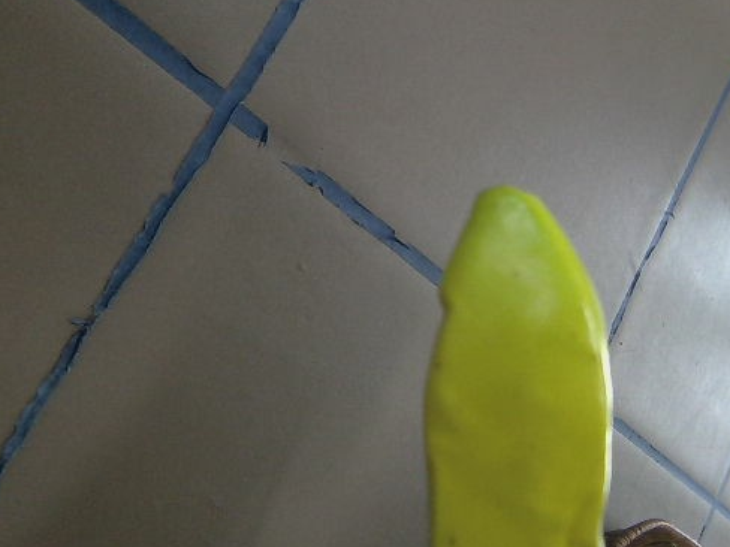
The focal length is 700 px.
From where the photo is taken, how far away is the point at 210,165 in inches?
12.12

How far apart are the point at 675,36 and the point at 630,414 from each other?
12.90 inches

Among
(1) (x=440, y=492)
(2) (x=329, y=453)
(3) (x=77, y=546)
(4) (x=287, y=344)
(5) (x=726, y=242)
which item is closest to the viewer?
(1) (x=440, y=492)

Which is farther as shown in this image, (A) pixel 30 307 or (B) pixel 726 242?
(B) pixel 726 242

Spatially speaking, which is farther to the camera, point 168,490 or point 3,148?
point 168,490

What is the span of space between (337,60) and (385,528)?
286 mm

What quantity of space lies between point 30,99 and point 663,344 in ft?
1.863

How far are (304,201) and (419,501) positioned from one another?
0.746 feet

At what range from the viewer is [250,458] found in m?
0.362

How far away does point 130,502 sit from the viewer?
0.323m

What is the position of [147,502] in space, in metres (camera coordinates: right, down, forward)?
(-0.101, 0.106, 0.329)

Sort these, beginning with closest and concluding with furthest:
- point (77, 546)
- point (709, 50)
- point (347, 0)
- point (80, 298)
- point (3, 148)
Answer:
point (3, 148), point (80, 298), point (77, 546), point (347, 0), point (709, 50)

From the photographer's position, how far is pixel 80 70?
26.5cm

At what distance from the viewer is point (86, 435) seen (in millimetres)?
302

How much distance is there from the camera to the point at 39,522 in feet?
0.975

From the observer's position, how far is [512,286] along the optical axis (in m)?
0.188

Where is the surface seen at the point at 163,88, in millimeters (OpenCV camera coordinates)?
(-83, -76, 287)

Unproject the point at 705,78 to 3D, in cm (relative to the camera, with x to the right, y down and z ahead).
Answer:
(29.1, -16.7, 58.0)

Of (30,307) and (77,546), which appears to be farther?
(77,546)

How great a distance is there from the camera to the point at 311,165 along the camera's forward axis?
34.3cm

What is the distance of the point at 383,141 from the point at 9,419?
216 millimetres

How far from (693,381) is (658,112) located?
30.5 centimetres

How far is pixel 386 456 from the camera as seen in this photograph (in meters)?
0.428
